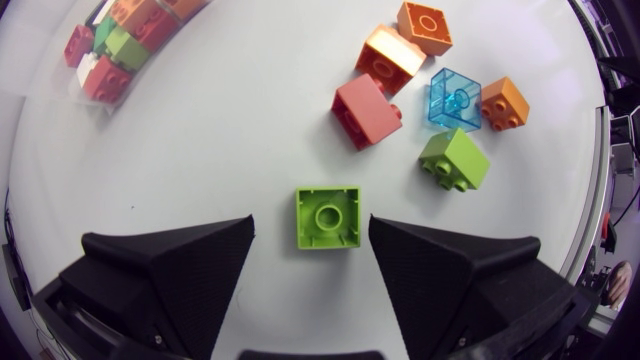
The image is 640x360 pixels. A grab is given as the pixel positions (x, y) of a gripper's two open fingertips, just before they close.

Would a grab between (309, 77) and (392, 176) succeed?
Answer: Yes

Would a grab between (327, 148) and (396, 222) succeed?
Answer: No

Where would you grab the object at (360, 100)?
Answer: [[325, 78], [393, 160]]

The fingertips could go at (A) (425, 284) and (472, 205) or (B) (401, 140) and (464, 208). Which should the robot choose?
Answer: B

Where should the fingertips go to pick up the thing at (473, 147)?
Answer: [[422, 206], [462, 124]]

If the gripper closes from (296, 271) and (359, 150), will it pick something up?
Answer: No

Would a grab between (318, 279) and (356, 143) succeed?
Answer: No

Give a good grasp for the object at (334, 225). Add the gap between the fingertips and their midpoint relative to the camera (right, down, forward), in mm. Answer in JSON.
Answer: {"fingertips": [[278, 214], [374, 212]], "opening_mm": 55, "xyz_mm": [9, 29, 126]}

